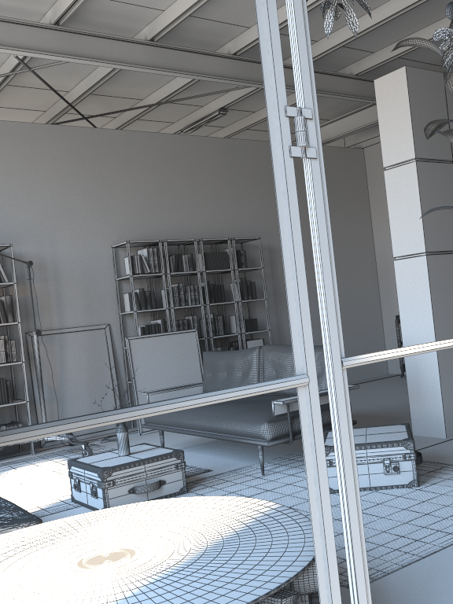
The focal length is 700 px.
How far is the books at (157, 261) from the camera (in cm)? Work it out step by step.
Endpoints: (156, 247), (159, 272)
Physical size ≈ 31.8 cm
Size in pixels = √((159 − 156)² + (272 − 247)²) = 25 px
Distance = focal length × physical size / size in pixels = 700 × 31.8 / 25 = 890.4 cm
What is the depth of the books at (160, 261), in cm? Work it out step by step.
Endpoints: (159, 248), (160, 272)
Physical size ≈ 30.2 cm
Size in pixels = √((160 − 159)² + (272 − 248)²) = 24 px
Distance = focal length × physical size / size in pixels = 700 × 30.2 / 24 = 880.8 cm
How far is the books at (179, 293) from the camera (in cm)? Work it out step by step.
Endpoints: (177, 283), (179, 306)
Physical size ≈ 28.9 cm
Size in pixels = √((179 − 177)² + (306 − 283)²) = 23 px
Distance = focal length × physical size / size in pixels = 700 × 28.9 / 23 = 879.6 cm
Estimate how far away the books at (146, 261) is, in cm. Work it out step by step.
Endpoints: (147, 247), (147, 273)
Physical size ≈ 31.5 cm
Size in pixels = 273 − 247 = 26 px
Distance = focal length × physical size / size in pixels = 700 × 31.5 / 26 = 848.1 cm
